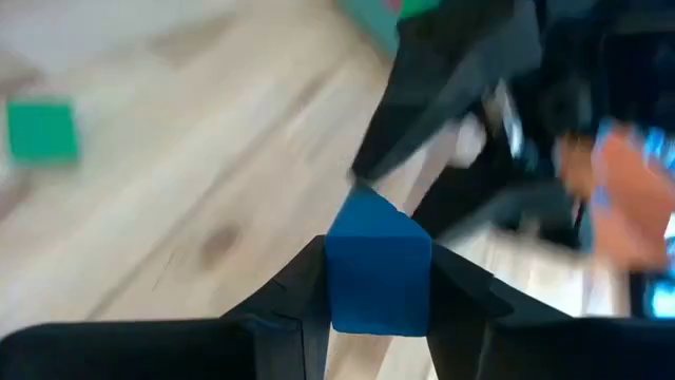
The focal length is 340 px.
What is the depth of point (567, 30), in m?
0.133
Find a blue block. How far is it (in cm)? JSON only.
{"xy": [378, 244], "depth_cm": 8.4}
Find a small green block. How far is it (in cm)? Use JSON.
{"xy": [40, 120], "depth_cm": 19.4}
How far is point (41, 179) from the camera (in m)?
0.200
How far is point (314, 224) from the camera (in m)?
0.279
